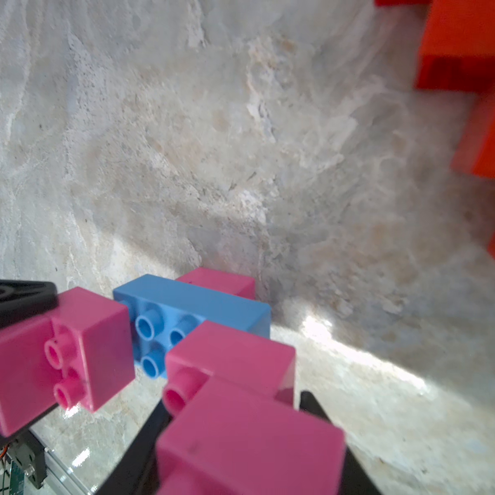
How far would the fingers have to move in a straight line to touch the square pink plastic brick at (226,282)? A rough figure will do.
2 inches away.
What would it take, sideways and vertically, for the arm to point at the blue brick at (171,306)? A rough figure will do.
The offset is 1 inch to the left and 1 inch up.
